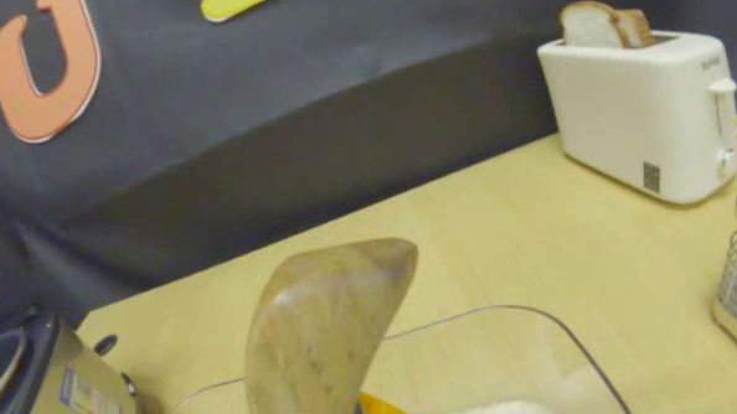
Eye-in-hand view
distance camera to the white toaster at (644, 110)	0.31 m.
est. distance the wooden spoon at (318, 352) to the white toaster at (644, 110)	0.39 m.
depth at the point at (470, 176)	0.59 m.
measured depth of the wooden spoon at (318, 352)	0.08 m.
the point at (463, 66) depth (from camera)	0.50 m.
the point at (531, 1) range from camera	0.44 m.
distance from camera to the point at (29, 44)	0.47 m.
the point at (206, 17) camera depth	0.48 m.
